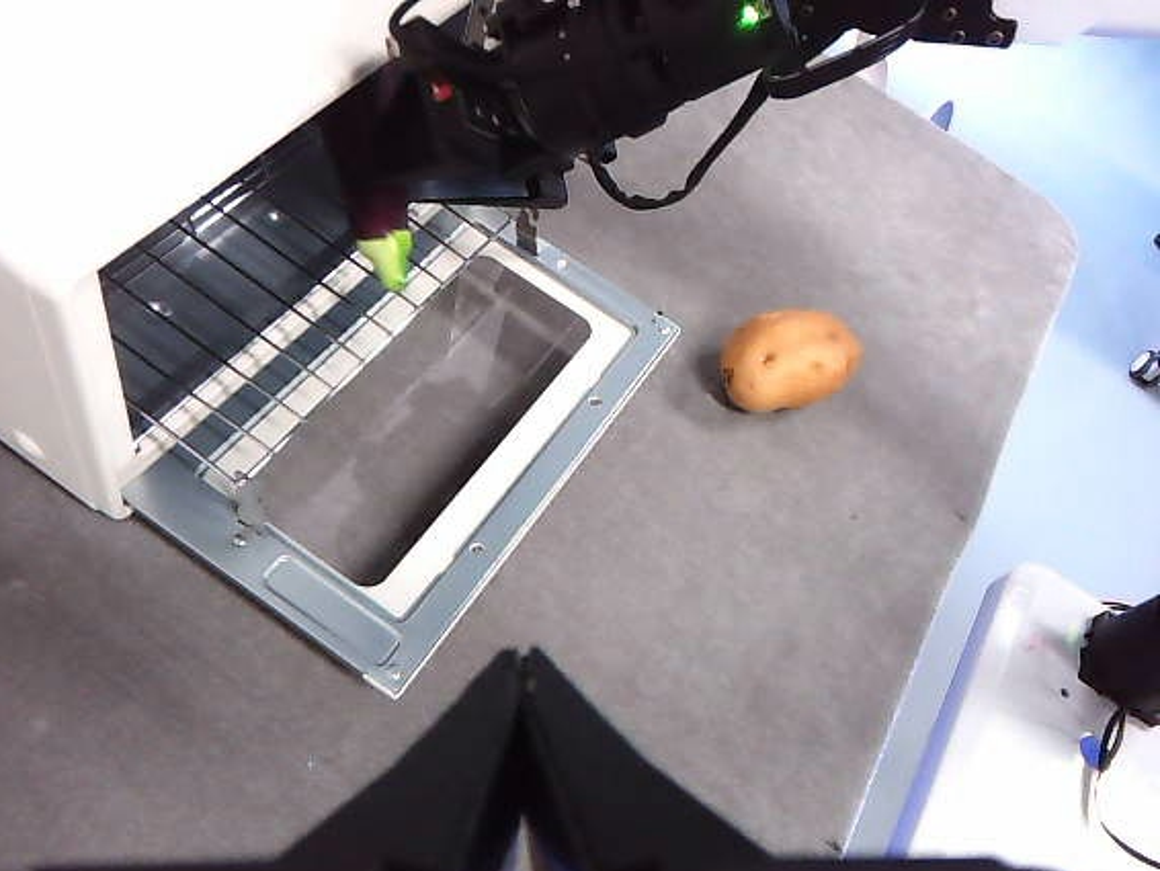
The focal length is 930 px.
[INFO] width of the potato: 62 mm.
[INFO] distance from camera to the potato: 572 mm.
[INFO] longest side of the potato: 89 mm.
